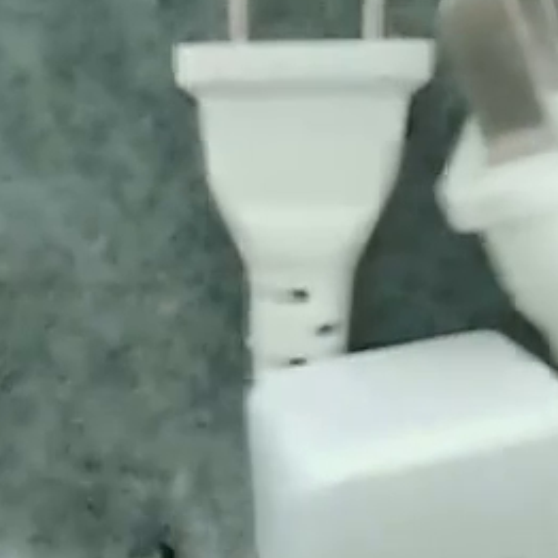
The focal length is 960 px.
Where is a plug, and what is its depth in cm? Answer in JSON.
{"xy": [303, 116], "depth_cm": 9.1}
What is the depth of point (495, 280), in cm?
10.9
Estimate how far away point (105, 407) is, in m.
0.113
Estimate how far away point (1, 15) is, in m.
0.098
